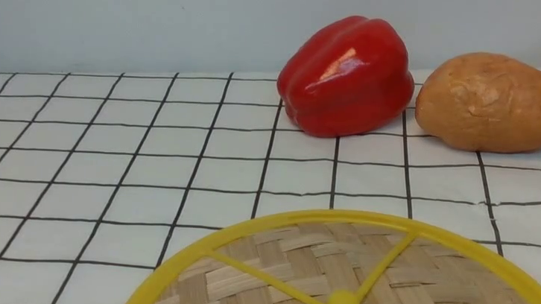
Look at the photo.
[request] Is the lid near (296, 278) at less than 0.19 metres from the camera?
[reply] No
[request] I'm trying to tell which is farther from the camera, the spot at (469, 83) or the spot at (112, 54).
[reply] The spot at (112, 54)
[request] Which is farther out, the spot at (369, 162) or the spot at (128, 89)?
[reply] The spot at (128, 89)
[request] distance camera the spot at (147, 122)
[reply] 0.501 metres
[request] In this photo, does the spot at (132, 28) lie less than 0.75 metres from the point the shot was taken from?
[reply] Yes
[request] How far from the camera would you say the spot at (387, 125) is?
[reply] 0.483 metres
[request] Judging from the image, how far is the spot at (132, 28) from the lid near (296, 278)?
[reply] 0.318 metres
